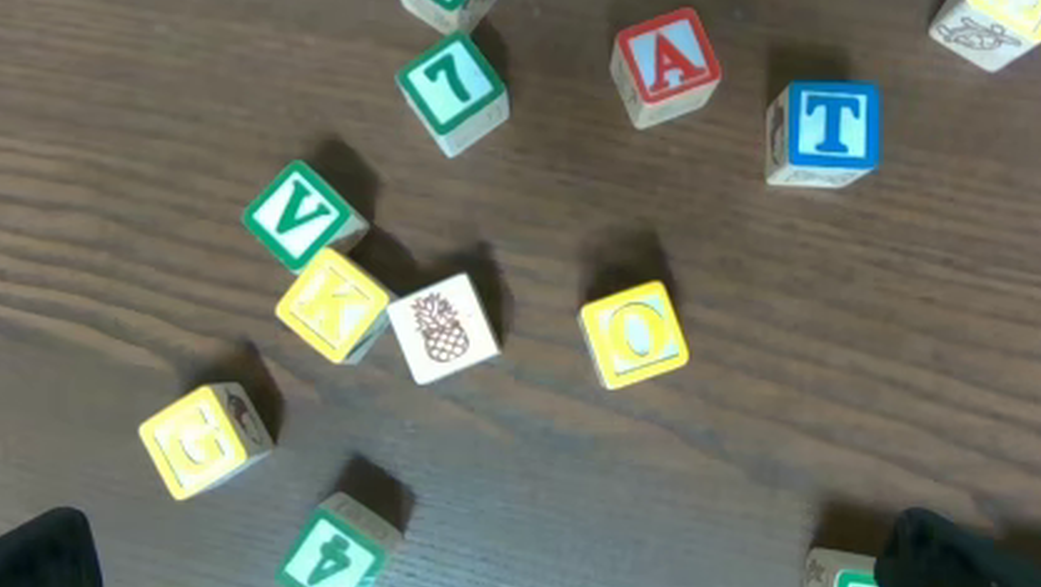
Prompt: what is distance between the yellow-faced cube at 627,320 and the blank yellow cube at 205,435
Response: 150 mm

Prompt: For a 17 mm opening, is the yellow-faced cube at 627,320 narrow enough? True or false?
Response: False

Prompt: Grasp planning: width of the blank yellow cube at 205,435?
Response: 39 mm

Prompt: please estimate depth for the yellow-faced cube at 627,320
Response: 274 mm

